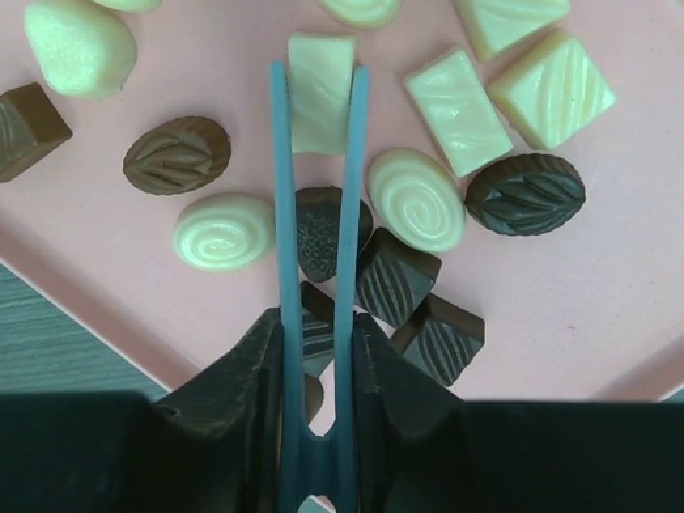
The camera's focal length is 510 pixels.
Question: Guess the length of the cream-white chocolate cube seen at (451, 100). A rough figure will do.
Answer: 3 cm

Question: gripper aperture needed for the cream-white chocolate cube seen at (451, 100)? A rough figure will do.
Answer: 2 cm

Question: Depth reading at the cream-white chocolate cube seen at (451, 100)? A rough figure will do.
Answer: 15 cm

